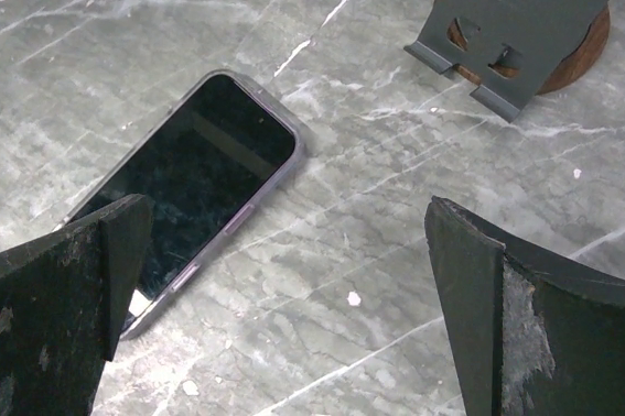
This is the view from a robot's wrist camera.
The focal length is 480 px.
In this wrist-cam shot, is the dark phone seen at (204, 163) on the left or the right side of the fingers?
left
From the camera, how far is the dark phone?
26.3 centimeters
